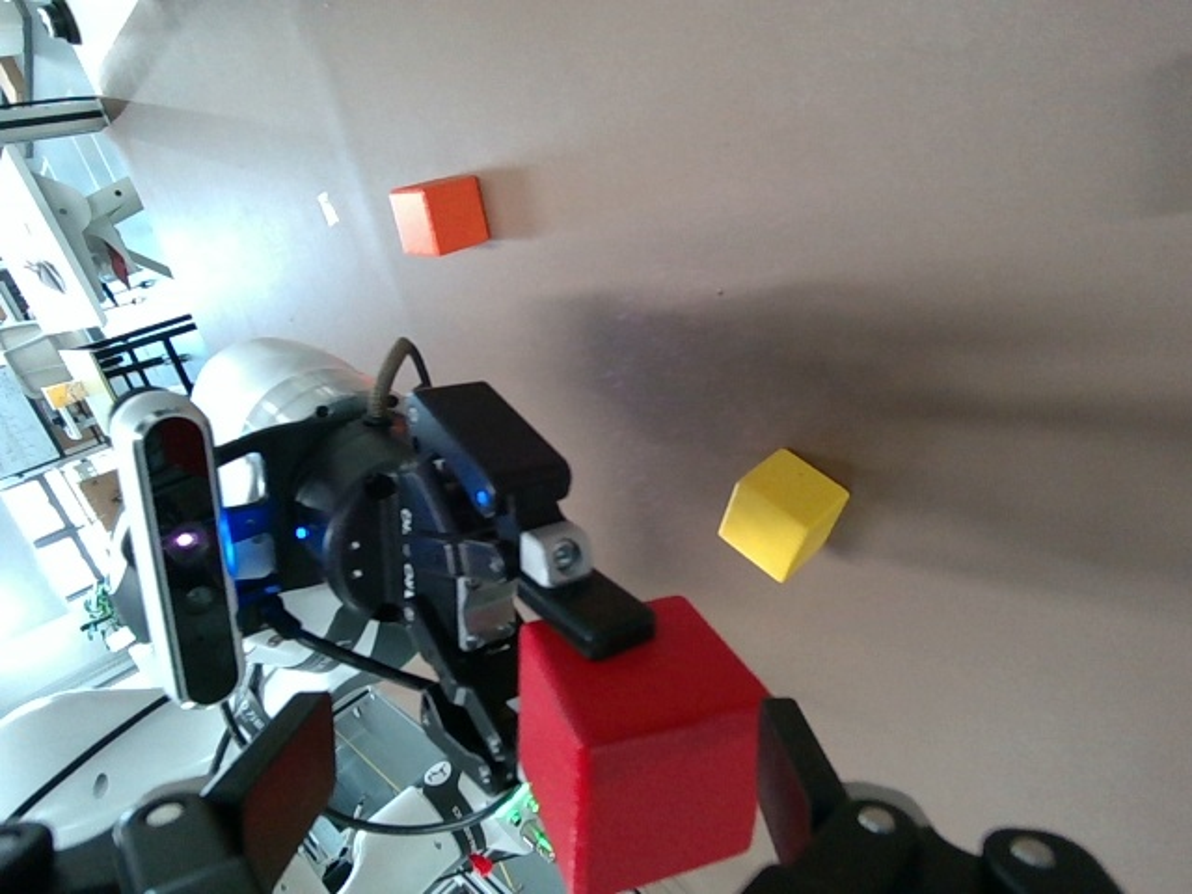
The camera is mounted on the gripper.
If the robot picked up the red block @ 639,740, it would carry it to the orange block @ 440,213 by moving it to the left in the frame.
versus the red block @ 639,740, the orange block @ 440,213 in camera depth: farther
